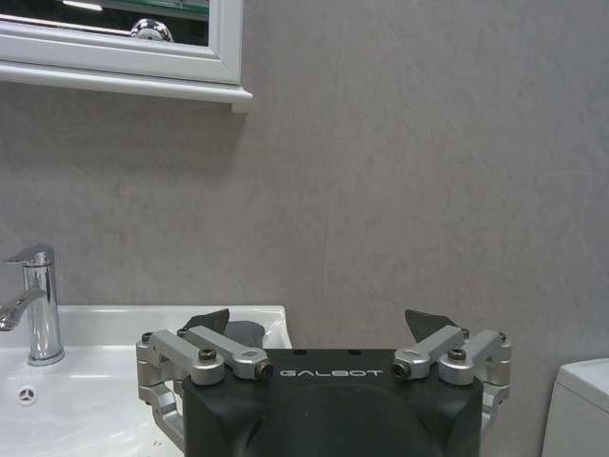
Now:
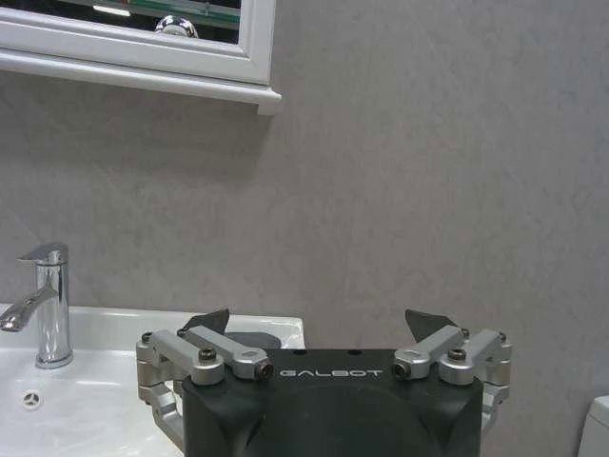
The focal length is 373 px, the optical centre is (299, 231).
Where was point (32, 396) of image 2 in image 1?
[27, 392]
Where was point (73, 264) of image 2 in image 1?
[59, 264]
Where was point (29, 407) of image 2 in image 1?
[25, 402]
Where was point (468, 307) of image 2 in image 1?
[442, 288]
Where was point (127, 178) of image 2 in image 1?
[107, 179]
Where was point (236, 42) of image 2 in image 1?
[206, 44]
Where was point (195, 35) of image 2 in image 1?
[169, 37]
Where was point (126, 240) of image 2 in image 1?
[110, 239]
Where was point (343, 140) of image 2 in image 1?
[316, 134]
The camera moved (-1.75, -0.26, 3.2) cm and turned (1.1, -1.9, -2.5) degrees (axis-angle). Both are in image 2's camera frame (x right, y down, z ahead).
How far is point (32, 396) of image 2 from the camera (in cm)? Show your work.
Same point in image 1: (27, 392)
Lens distortion: small
Without the rotation = (27, 392) rotated by (-1.1, 1.9, 2.5) degrees = (37, 385)
Parallax in y = 385 − 396 = -11 px
Pixels from centre = 385 − 231 = 154 px
Depth = (focal length × move down − pixels from centre × move ahead) / parallax = (373 × (-0.26) − 154 × 3.2) / (-11) = (-96.98 − 492.8) / (-11) = -589.78 / (-11) = 53.6 cm
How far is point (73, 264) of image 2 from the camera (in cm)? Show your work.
Same point in image 1: (59, 264)
Lens distortion: small
Without the rotation = (59, 264) rotated by (-1.1, 1.9, 2.5) degrees = (74, 260)
Parallax in y = 260 − 264 = -4 px, too small to triangulate
Estimated depth ≈ 63.3 cm
